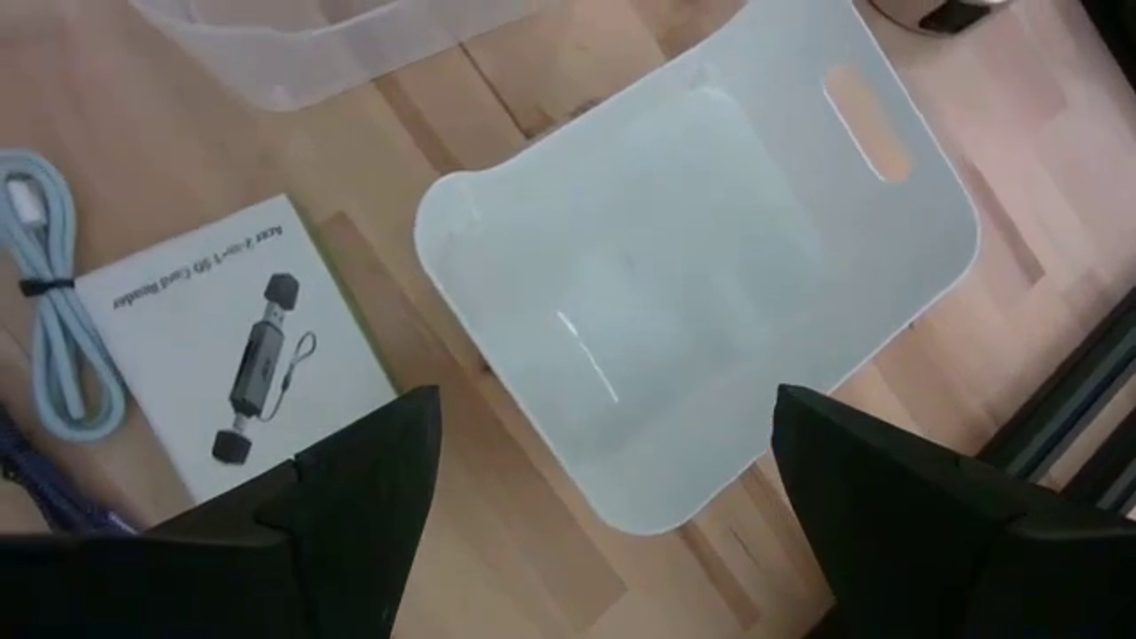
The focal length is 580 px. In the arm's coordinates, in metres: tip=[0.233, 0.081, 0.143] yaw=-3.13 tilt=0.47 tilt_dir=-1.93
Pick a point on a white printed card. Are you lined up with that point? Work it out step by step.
White printed card: pixel (233, 347)
Where the gripper would land: (525, 388)
Error right in the image: about -0.118 m
Error up in the image: about 0.017 m
Image right, in the arm's axes = (cos(yaw), sin(yaw)) = (cos(-3.13), sin(-3.13)) = (-1.000, -0.012)
Image up, in the arm's axes = (-sin(yaw), cos(yaw)) = (0.012, -1.000)
Move = error right * image right + error up * image up = -0.118 * (-1.000, -0.012) + 0.017 * (0.012, -1.000) = (0.118, -0.016) m
Goal = tip + move = (0.233, 0.081) + (0.118, -0.016) = (0.351, 0.065) m
Distance to move = sqrt(0.118^2 + (-0.016)^2) = 0.119 m
Lined up (within 0.02 m)? 0.119 >= 0.02, so no
